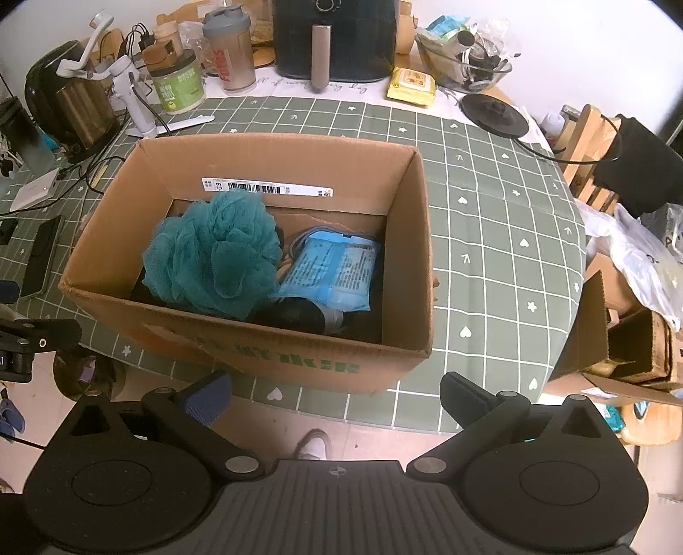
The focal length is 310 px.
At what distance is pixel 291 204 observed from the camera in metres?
0.29

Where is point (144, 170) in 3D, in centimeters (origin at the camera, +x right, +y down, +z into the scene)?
(-18.6, -12.2, 25.1)

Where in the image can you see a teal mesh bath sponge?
(213, 252)

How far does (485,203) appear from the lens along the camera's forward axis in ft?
1.38

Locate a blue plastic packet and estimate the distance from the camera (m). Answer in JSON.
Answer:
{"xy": [333, 266], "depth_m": 0.282}

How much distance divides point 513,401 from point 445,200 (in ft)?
1.27

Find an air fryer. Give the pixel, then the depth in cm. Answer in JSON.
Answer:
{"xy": [335, 38], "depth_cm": 45.0}

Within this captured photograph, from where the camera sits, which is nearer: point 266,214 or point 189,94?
point 266,214

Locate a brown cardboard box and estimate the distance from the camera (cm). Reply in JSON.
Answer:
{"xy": [273, 354], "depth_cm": 20.3}

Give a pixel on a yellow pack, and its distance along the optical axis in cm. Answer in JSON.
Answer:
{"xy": [410, 86], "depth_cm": 49.7}

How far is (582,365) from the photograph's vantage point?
16.40 inches

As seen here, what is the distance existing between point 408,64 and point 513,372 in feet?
2.35

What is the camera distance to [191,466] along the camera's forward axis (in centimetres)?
5.2

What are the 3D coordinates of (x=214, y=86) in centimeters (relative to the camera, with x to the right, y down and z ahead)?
(-27.3, -47.0, 56.4)

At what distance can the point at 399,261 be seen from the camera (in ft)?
0.78

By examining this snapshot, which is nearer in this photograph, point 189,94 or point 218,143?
point 218,143

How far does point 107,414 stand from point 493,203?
0.49 m

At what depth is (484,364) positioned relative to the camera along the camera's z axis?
32.6 centimetres

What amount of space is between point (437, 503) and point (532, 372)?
356 mm

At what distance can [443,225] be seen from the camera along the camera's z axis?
40.1 cm

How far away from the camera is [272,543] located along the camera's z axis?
0.04 metres

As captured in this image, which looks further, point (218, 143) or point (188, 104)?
point (188, 104)
